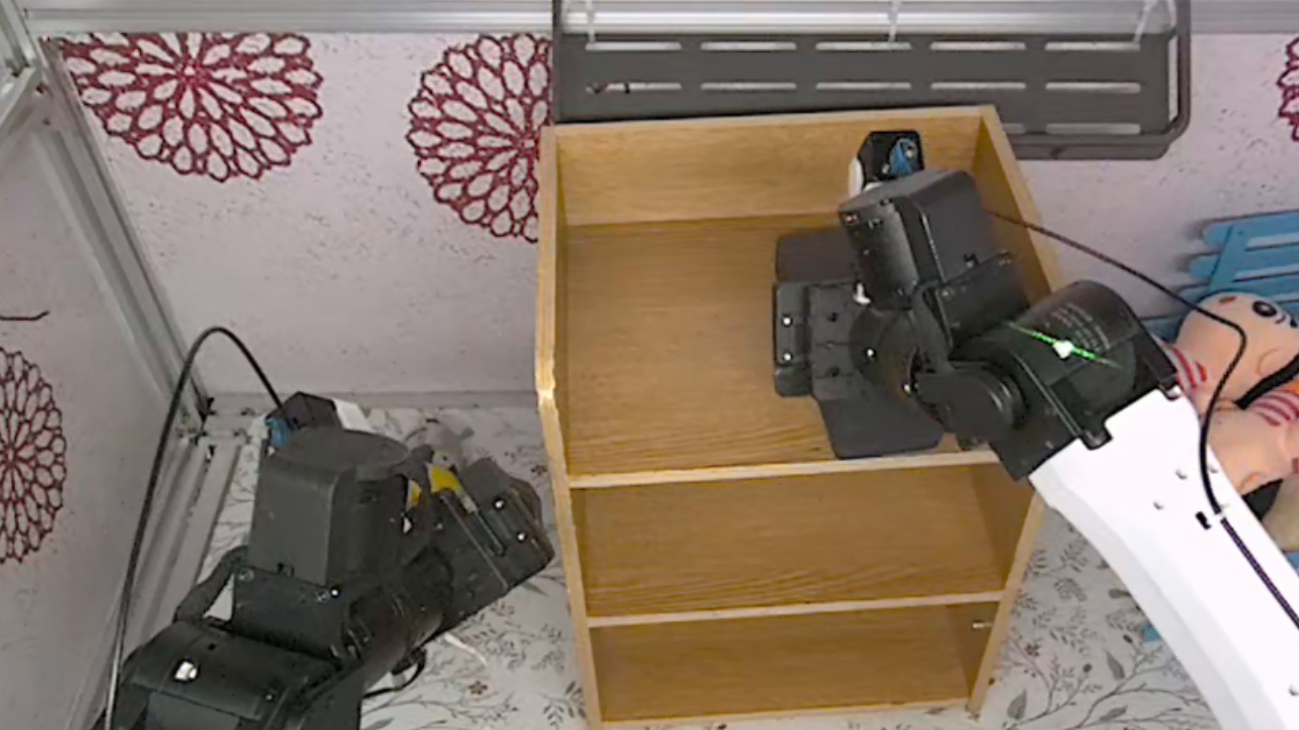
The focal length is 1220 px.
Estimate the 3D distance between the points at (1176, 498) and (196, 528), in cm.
94.1
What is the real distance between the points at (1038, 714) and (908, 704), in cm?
11.2
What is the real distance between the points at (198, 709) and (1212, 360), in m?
0.918
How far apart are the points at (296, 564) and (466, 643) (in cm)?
53.5
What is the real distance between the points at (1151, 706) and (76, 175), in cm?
100.8
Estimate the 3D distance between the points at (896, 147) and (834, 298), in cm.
8.7
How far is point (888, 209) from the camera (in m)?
0.573
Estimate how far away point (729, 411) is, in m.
0.789
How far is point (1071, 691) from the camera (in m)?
1.029
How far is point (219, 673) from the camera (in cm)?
48.8
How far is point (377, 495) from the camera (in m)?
0.535
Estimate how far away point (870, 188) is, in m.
0.579
